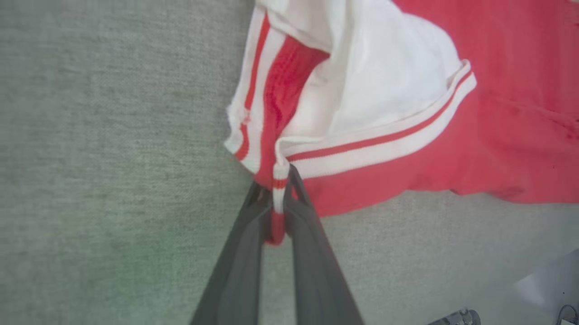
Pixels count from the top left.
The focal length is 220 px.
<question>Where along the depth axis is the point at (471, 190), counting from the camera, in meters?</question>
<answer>around 0.162 m</answer>
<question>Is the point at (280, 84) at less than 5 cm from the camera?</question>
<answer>nope</answer>
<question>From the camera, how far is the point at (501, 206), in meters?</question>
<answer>around 0.188 m</answer>
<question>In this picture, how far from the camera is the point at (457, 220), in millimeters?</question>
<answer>around 168 mm</answer>
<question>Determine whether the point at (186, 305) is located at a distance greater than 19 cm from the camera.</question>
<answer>nope</answer>
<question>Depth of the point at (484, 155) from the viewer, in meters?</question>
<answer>around 0.159 m</answer>
